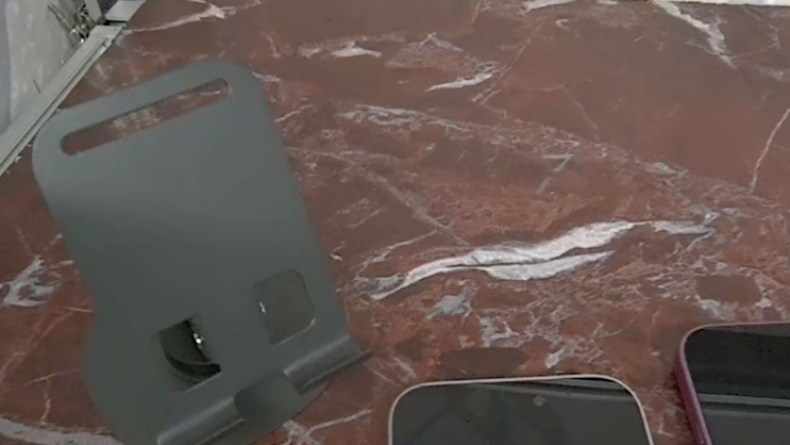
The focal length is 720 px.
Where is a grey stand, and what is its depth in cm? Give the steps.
Position in the image: (215, 344)
Endpoints: (95, 300), (309, 220)
Apparent span = √((309 - 95)² + (300 - 220)²) = 228 px
Physical span ≈ 5.7 cm
Distance = focal length × physical span / apparent span = 720 × 5.7 / 228 = 18.0 cm
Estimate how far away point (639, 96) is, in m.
0.317
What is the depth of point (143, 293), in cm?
17.8
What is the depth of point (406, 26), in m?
0.367
